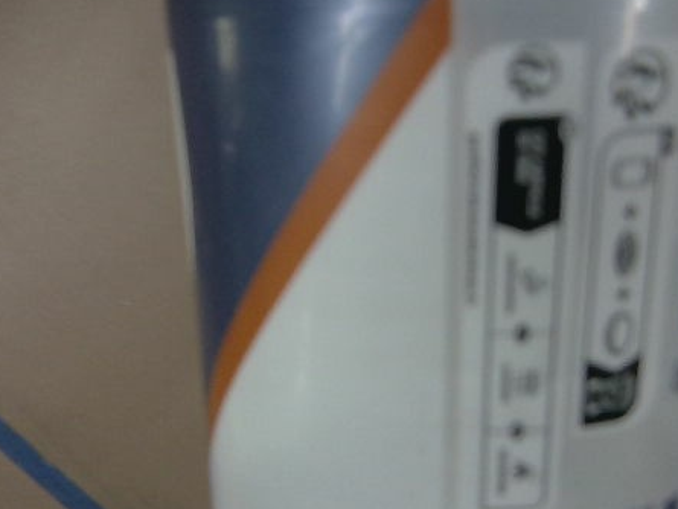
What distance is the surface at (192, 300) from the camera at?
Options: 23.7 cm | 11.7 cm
23.7 cm
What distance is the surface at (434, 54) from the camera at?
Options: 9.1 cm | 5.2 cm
9.1 cm
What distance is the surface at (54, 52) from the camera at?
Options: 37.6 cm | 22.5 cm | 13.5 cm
22.5 cm
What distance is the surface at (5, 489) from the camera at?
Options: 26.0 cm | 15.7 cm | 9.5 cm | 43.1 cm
26.0 cm
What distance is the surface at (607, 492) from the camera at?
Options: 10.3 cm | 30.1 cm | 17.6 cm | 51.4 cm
10.3 cm
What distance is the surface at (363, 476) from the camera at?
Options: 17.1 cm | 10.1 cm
10.1 cm
